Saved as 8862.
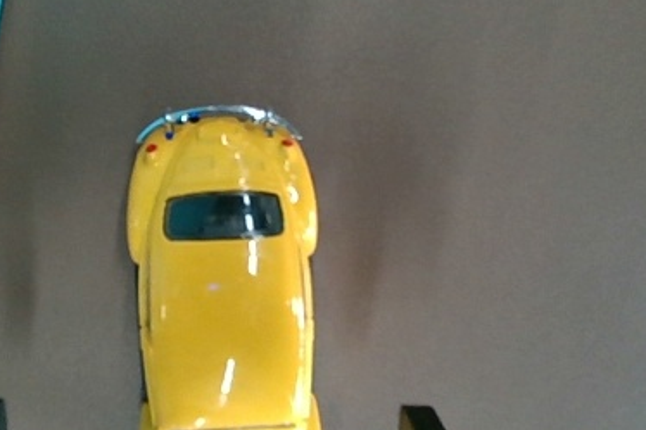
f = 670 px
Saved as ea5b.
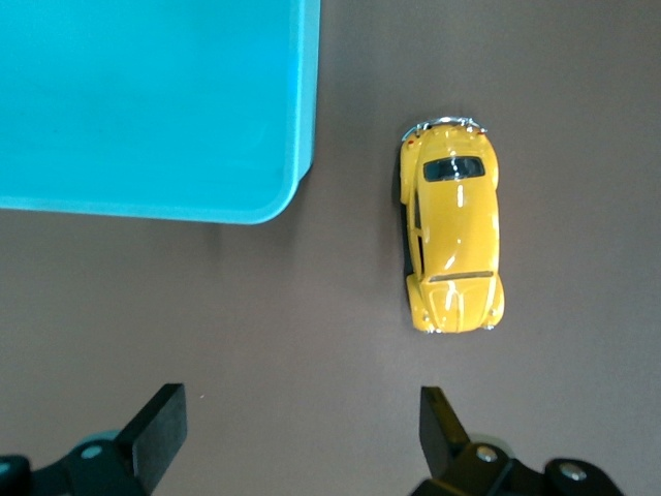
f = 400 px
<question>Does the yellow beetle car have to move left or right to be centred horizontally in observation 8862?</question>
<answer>Right.</answer>
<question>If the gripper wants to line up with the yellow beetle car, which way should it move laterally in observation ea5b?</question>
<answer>Right.</answer>
